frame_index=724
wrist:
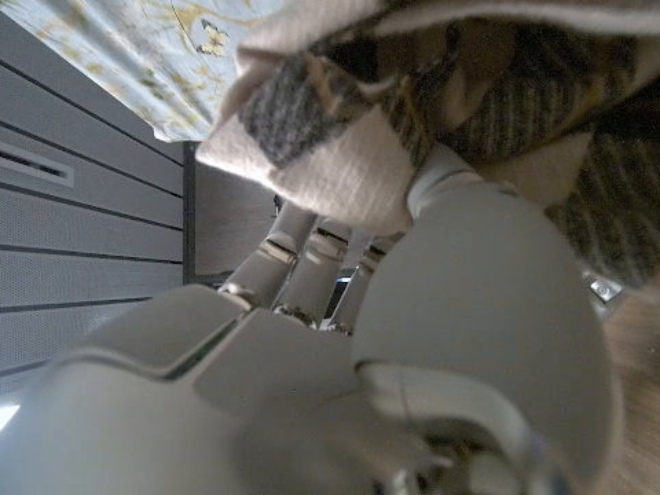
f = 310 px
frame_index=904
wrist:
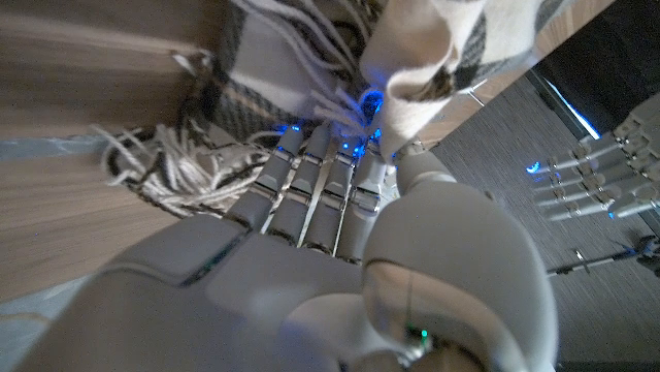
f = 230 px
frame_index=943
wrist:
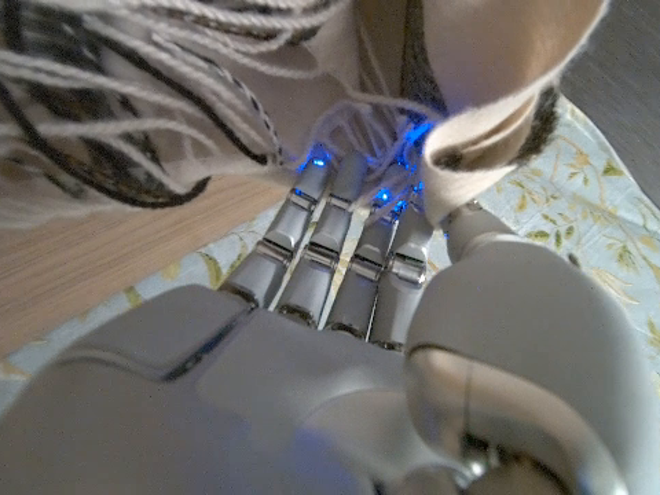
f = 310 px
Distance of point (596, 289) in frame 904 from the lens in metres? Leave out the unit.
1.4

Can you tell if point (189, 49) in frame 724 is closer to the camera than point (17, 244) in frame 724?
yes

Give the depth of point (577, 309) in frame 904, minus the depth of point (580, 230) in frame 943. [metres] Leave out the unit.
0.9

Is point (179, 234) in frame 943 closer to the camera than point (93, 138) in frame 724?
yes

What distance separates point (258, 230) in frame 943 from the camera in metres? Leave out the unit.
0.4

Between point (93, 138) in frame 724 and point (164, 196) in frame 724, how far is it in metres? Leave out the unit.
0.4

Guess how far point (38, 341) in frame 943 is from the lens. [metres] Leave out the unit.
0.3

